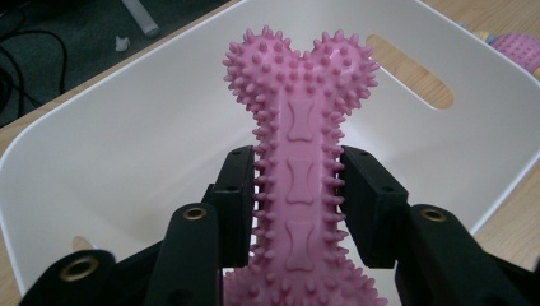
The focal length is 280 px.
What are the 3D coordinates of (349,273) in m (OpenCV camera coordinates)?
(0.021, 0.032, 0.074)

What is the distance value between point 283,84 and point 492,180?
14.2 cm

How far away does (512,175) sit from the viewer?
132 mm

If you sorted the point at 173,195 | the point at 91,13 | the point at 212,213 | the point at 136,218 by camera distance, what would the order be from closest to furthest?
the point at 212,213 → the point at 136,218 → the point at 173,195 → the point at 91,13

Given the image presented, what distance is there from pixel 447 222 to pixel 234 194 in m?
0.05

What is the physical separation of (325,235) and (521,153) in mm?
137

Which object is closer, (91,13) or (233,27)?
(233,27)

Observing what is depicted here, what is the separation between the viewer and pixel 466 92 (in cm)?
17.9

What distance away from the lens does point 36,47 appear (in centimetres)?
127.3

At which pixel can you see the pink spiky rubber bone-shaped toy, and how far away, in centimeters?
[298,172], 7.9 centimeters

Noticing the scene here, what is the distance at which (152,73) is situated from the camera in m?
0.18

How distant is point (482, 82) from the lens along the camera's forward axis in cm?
16.8

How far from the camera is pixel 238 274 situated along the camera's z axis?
7.7 centimetres

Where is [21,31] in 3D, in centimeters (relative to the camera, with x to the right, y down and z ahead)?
(-119.4, -58.5, 131.9)

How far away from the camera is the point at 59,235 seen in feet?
0.51

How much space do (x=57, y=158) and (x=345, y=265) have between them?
17.9 centimetres

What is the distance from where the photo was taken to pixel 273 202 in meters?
0.08
